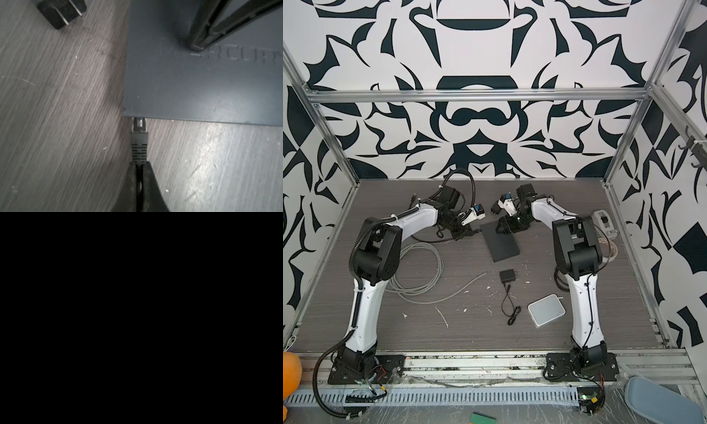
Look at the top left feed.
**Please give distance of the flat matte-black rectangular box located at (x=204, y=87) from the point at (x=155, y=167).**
7.4 cm

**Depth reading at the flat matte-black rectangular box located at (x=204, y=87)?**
9.4 cm

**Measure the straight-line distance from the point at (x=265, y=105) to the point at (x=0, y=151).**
21.7 cm

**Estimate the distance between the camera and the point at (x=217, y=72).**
9.7 cm

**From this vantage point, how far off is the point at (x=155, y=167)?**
10.4 cm

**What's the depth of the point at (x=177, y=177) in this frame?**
10.6 cm

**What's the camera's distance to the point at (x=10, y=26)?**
10.3 cm

